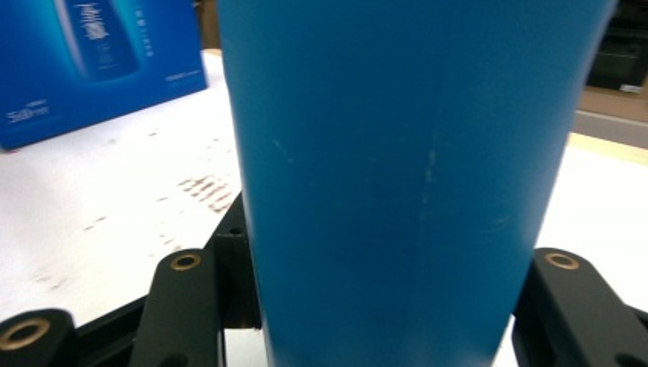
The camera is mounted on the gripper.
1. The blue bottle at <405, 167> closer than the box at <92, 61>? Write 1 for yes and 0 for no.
1
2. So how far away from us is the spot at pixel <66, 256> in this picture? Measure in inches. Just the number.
8.6
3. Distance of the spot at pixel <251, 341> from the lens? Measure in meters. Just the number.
0.167
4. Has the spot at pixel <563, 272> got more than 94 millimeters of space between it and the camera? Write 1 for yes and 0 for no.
0
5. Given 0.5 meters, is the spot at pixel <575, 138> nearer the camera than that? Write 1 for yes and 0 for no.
1
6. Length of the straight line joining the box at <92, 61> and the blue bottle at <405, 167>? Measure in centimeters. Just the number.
44.0
